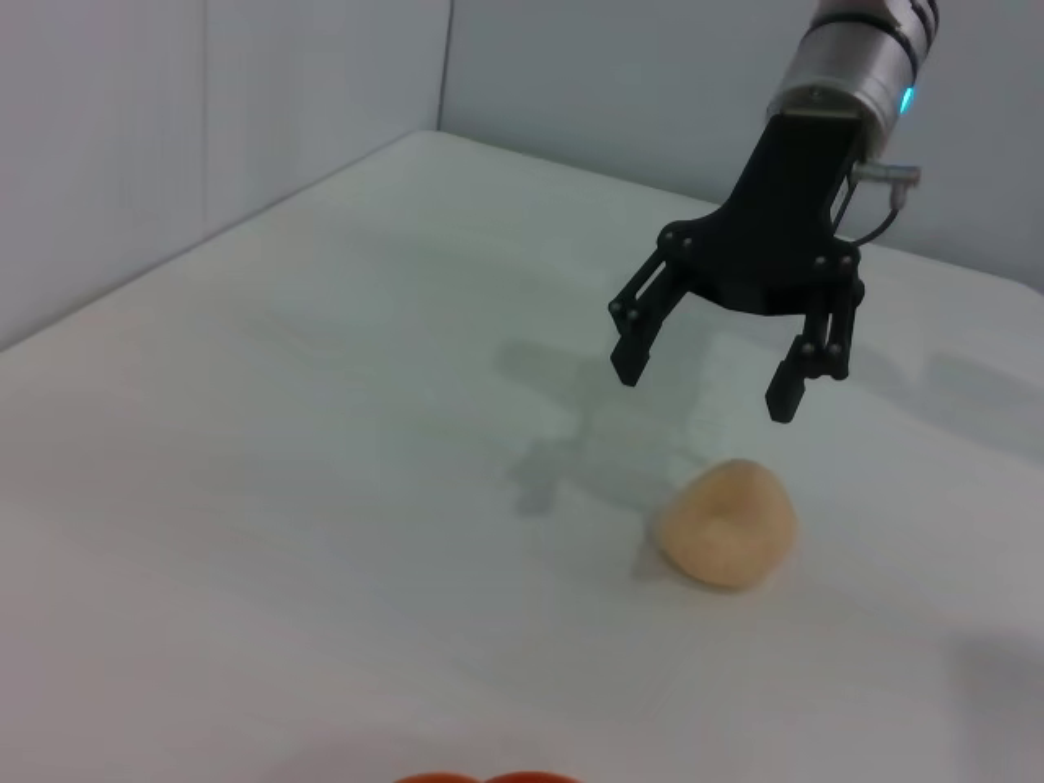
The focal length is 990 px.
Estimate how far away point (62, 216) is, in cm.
55.1
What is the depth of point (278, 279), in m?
0.661
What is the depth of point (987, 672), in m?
0.461
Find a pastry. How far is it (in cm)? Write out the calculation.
Location: (728, 522)
Edge pixels: (679, 571), (781, 486)
Span in pixels = √((781 - 679)² + (571 - 486)²) = 133 px
True span ≈ 6.5 cm
Depth = focal length · true span / span in pixels = 990 · 6.5 / 133 = 48.4 cm
